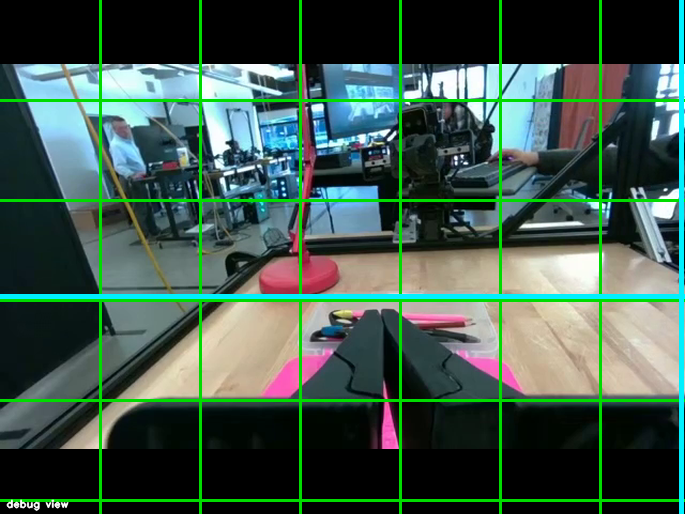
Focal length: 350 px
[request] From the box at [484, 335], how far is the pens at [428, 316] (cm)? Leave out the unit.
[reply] 7
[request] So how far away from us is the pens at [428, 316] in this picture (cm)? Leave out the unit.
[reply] 44
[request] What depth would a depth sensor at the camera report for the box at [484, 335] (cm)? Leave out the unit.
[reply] 41
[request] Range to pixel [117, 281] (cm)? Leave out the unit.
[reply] 346
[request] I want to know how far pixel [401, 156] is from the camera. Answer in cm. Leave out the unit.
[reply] 54
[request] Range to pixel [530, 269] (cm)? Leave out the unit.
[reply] 60
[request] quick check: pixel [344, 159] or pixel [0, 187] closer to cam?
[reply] pixel [344, 159]
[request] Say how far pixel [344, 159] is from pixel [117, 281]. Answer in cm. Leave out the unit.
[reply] 321
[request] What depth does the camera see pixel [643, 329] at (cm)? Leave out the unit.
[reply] 40
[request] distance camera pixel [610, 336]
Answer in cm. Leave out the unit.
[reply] 40
